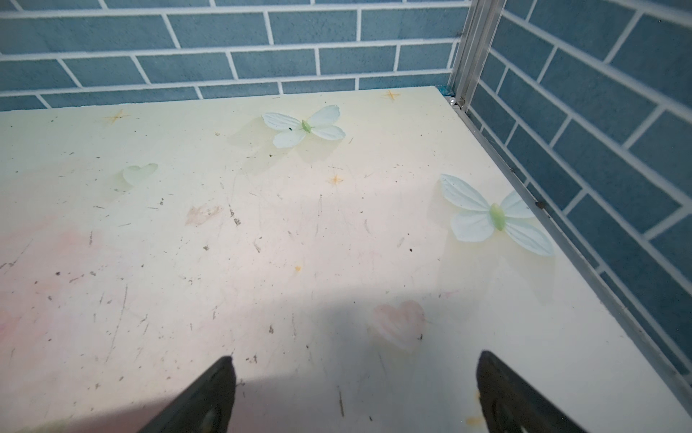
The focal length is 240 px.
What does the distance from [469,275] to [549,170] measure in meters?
0.20

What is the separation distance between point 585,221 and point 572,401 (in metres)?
0.19

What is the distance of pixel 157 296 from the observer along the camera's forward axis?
0.18m

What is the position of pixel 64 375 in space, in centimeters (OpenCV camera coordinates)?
(-17.7, 8.6, 14.9)

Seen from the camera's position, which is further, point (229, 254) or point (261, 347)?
point (229, 254)

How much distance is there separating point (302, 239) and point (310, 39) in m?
0.29

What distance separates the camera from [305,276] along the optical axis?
19.2cm

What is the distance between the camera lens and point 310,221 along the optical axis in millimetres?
225

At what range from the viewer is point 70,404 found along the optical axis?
14.1 centimetres

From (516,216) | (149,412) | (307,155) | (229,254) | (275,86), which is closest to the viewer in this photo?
(149,412)

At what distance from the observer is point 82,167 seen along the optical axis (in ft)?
0.88

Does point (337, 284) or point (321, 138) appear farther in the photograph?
point (321, 138)

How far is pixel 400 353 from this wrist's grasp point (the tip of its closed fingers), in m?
0.08

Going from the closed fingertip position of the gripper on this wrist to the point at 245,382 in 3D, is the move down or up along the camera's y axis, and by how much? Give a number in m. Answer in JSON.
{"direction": "down", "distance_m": 0.040}

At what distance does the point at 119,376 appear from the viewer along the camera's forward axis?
0.15 metres

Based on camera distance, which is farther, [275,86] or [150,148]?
[275,86]

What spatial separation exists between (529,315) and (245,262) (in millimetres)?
219

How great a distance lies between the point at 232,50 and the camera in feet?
1.12

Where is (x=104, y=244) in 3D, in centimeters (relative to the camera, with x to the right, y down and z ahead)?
(-21.0, 1.6, 20.7)

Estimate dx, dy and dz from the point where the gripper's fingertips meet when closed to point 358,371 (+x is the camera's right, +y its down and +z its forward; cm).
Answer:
(0.6, 3.6, 5.9)

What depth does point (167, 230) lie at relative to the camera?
21.7 centimetres

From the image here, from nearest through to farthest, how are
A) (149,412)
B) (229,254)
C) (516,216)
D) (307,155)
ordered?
1. (149,412)
2. (229,254)
3. (516,216)
4. (307,155)

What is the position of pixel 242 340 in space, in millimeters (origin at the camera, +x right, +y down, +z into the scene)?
(-73, 73, 163)

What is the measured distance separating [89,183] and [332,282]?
0.28 metres

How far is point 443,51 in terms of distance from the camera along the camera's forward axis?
1.234 feet

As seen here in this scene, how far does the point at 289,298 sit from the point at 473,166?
0.780ft

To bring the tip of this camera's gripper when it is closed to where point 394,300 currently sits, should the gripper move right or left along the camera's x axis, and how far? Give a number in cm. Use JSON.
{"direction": "right", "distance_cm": 3.4}
